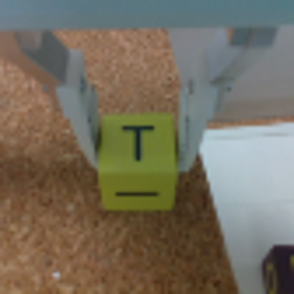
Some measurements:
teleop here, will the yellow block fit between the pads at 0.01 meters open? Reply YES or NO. NO.
